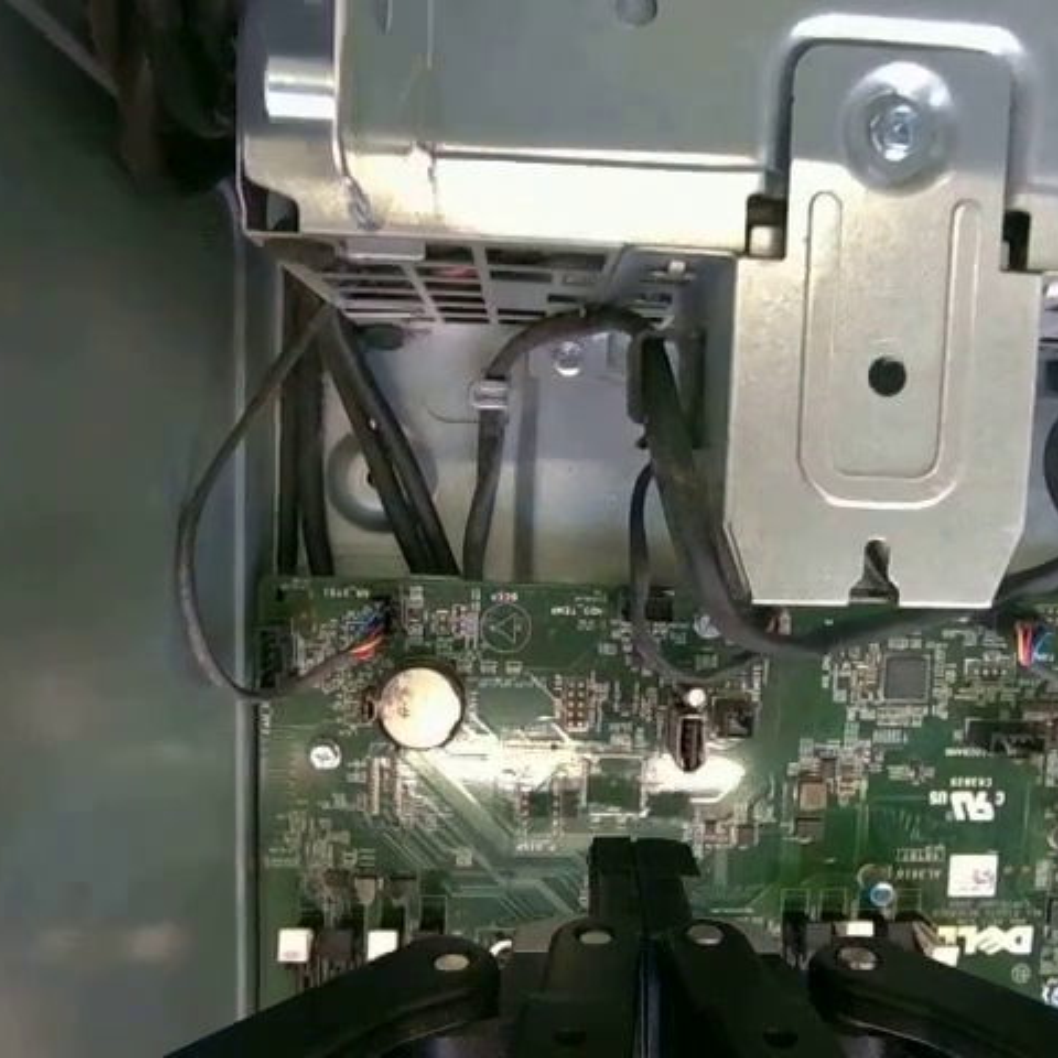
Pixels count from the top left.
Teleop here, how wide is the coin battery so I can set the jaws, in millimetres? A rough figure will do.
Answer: 21 millimetres.
